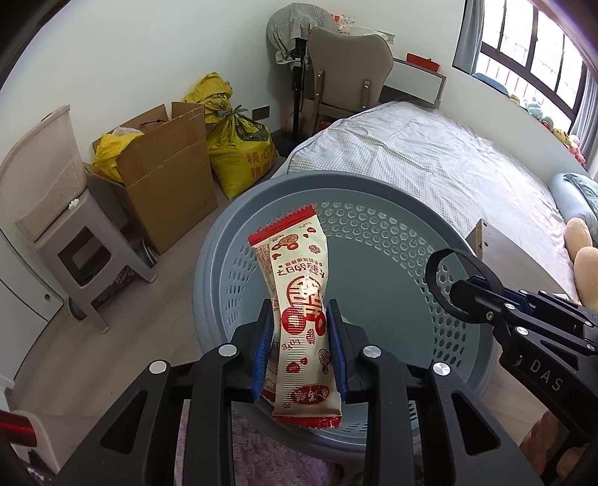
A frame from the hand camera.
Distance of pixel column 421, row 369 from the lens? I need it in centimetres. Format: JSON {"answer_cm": 6.9}
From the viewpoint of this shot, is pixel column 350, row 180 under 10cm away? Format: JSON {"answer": false}
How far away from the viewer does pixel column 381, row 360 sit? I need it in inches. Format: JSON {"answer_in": 2.8}
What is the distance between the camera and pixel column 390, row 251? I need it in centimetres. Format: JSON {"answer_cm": 28.3}
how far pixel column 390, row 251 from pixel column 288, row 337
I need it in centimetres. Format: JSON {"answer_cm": 23.5}
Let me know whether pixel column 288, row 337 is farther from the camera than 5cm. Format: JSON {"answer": true}
